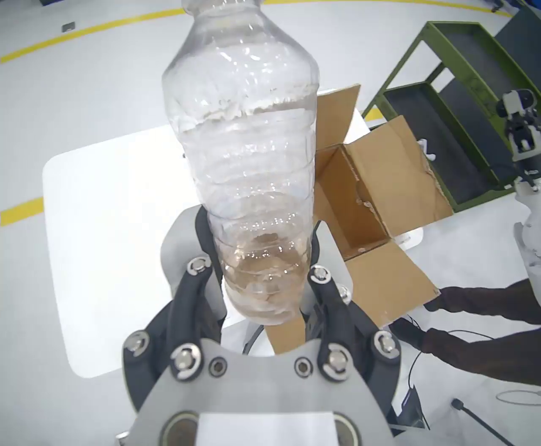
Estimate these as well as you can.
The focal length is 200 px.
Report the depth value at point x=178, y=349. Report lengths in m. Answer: 0.06
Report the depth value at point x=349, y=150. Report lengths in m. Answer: 0.45
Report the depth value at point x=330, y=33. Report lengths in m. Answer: 1.67
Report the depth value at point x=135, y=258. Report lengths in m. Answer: 0.49
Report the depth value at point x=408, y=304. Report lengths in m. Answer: 0.32
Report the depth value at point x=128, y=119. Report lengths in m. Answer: 1.26
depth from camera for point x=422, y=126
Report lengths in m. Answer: 0.96
